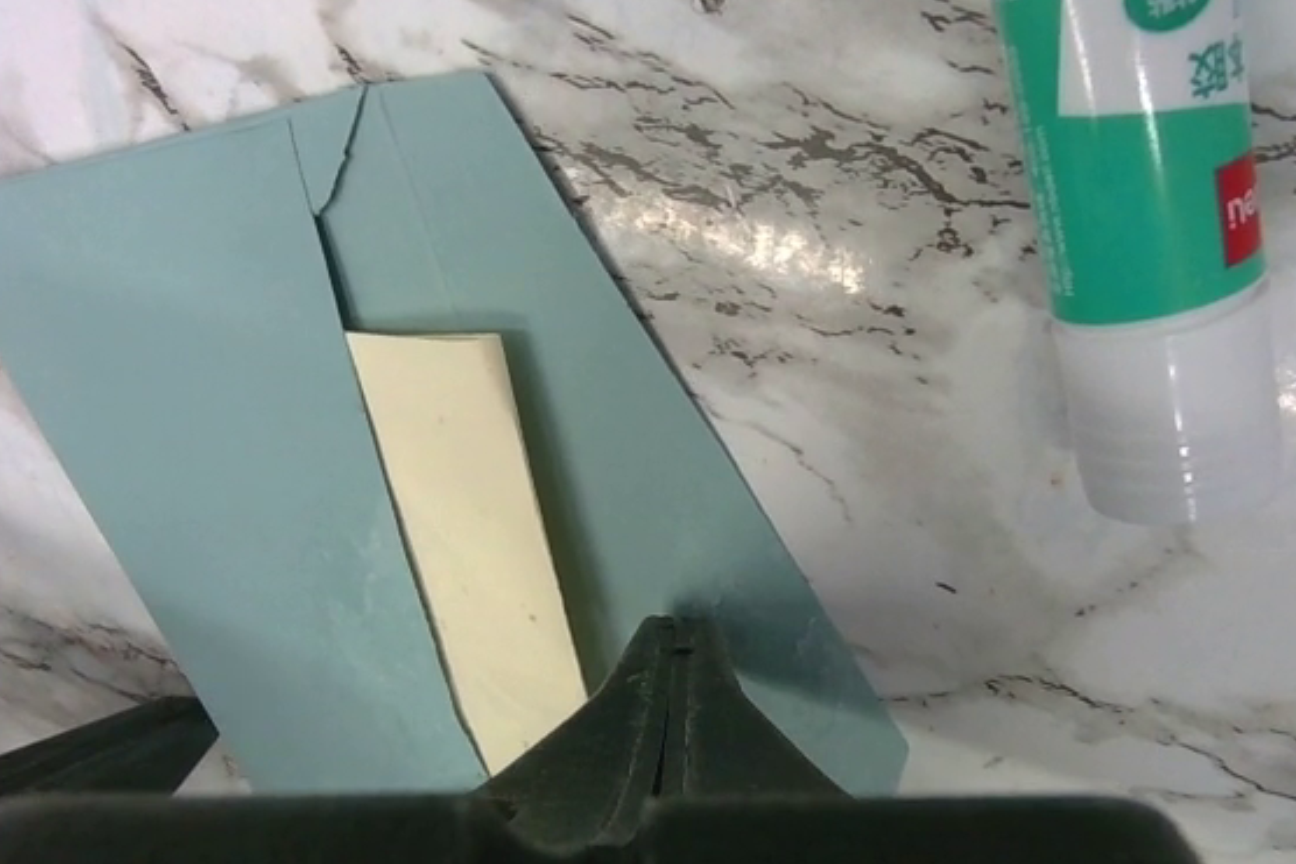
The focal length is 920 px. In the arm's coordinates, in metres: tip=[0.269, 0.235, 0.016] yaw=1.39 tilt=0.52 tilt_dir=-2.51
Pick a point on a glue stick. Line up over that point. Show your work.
Glue stick: pixel (1122, 43)
Going straight down, the gripper lands at: (686, 631)
Gap right in the image ≈ 0.051 m
Gap up in the image ≈ 0.089 m
Image right, in the arm's axes = (cos(yaw), sin(yaw)) = (cos(1.39), sin(1.39)) = (0.180, 0.984)
Image up, in the arm's axes = (-sin(yaw), cos(yaw)) = (-0.984, 0.180)
Move = gap right × image right + gap up × image up = 0.051 × (0.180, 0.984) + 0.089 × (-0.984, 0.180) = (-0.078, 0.066) m
Goal = tip + move = (0.269, 0.235) + (-0.078, 0.066) = (0.191, 0.301) m
Length of the move = √((-0.078)² + 0.066²) = 0.102 m
Lined up already (within 0.02 m)? 0.102 ≥ 0.02, so no
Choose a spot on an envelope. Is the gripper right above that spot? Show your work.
Envelope: pixel (164, 292)
Going straight down, the gripper lands at: (686, 631)
Gap right in the image ≈ -0.093 m
Gap up in the image ≈ 0.049 m
Image right, in the arm's axes = (cos(yaw), sin(yaw)) = (cos(1.39), sin(1.39)) = (0.180, 0.984)
Image up, in the arm's axes = (-sin(yaw), cos(yaw)) = (-0.984, 0.180)
Move = gap right × image right + gap up × image up = -0.093 × (0.180, 0.984) + 0.049 × (-0.984, 0.180) = (-0.065, -0.083) m
Goal = tip + move = (0.269, 0.235) + (-0.065, -0.083) = (0.204, 0.152) m
Length of the move = √((-0.065)² + (-0.083)²) = 0.105 m
Lined up (within 0.02 m)? 0.105 ≥ 0.02, so no
